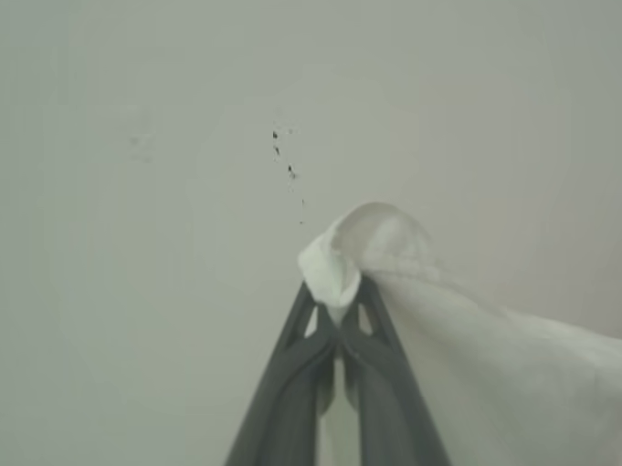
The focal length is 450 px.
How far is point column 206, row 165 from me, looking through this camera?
38 cm
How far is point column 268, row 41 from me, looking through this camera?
38 cm
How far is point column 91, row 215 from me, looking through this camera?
39 cm
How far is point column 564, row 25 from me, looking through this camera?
36 cm
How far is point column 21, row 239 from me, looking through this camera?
39 cm
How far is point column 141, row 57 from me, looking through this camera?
38 cm
